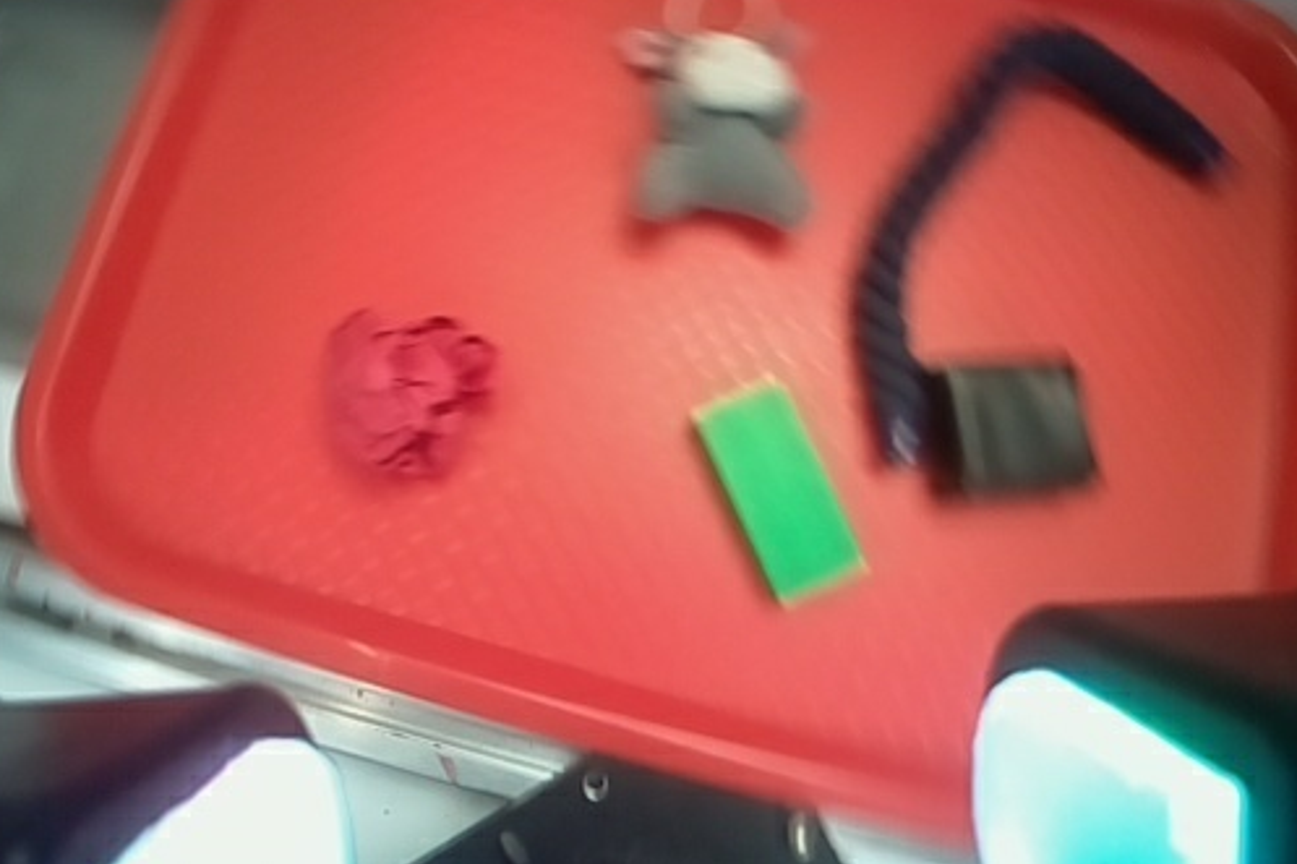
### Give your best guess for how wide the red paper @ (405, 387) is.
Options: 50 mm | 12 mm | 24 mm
50 mm

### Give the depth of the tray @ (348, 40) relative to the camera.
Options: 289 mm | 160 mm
289 mm

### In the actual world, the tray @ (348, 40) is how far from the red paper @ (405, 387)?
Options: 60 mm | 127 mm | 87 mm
127 mm

